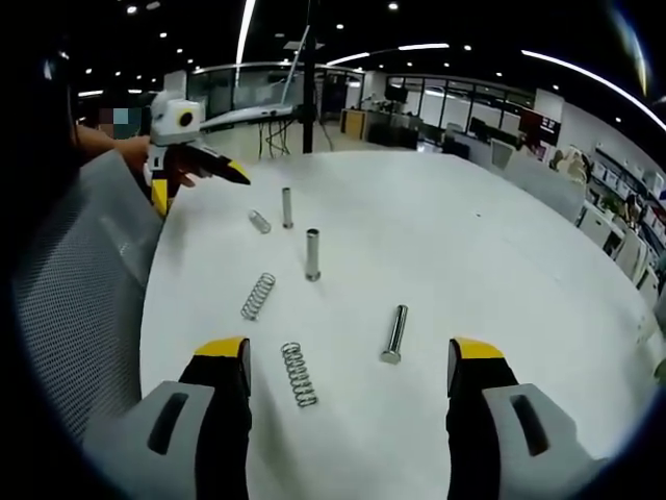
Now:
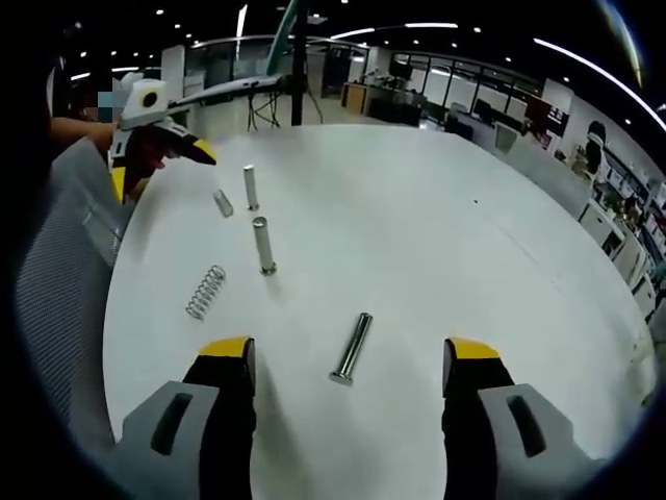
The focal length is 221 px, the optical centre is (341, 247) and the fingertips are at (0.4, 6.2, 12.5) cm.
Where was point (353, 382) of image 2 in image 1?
[400, 359]
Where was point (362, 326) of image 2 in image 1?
[401, 315]
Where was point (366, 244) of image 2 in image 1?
[391, 254]
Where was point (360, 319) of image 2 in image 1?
[398, 309]
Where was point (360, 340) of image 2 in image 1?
[402, 325]
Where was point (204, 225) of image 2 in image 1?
[241, 241]
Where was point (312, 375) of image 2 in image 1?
[363, 358]
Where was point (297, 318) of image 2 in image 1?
[340, 315]
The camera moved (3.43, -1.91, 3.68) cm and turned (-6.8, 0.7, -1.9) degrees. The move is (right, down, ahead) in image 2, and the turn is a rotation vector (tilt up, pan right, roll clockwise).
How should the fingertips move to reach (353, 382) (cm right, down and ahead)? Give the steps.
Same point in image 1: (400, 359)
Lens distortion: too large to triangulate
Depth by eye ≈ 13.5 cm
Right of the camera ≈ 0.8 cm
Down from the camera ≈ 9.5 cm
Offset = (right, down, depth) − fingertips = (0.8, 9.5, 13.5) − (0.4, 6.2, 12.5) = (0.4, 3.3, 1.0) cm
Between the fingers? no
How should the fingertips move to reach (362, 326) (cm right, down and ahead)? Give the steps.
Same point in image 1: (401, 315)
Lens distortion: small
Corrected for the turn = (401, 315) rotated by (6.8, -0.7, 1.9) degrees = (395, 289)
Parallax in y = 289 − 326 = -37 px
Pixels from centre = 289 − 247 = 42 px
Depth = (focal length × move down − pixels from centre × move ahead) ÷ parallax = (221 × (-1.91) − 42 × 3.68) ÷ (-37) = (-422.11 − 154.56) ÷ (-37) = -576.67 ÷ (-37) = 15.6 cm
Right of the camera ≈ 1.6 cm
Down from the camera ≈ 5.8 cm
Offset = (right, down, depth) − fingertips = (1.6, 5.8, 15.6) − (0.4, 6.2, 12.5) = (1.2, -0.4, 3.1) cm
Between the fingers? no
